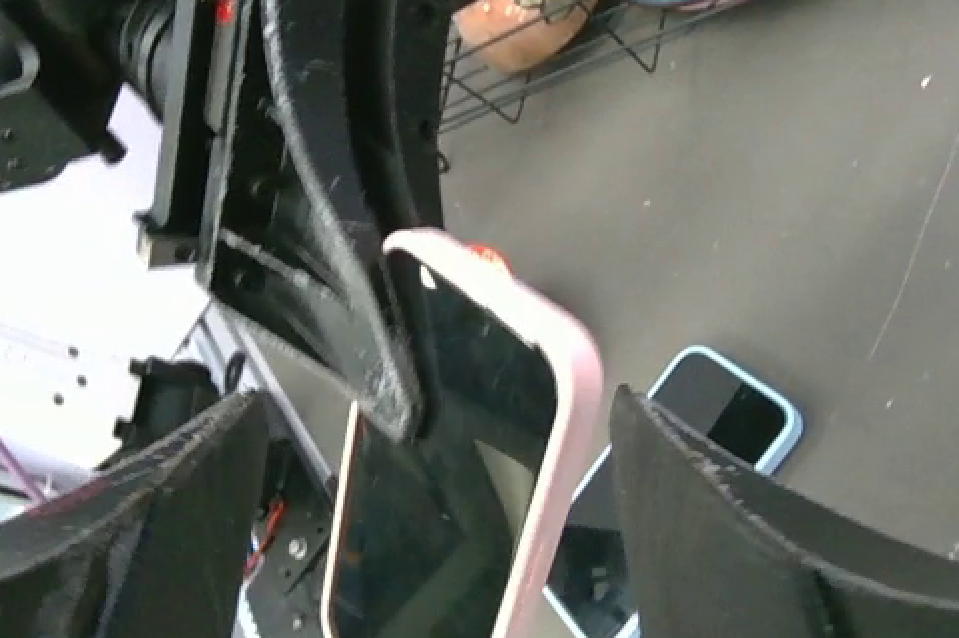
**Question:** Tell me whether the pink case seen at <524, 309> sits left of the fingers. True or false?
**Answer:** false

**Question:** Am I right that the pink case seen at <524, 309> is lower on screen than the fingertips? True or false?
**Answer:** false

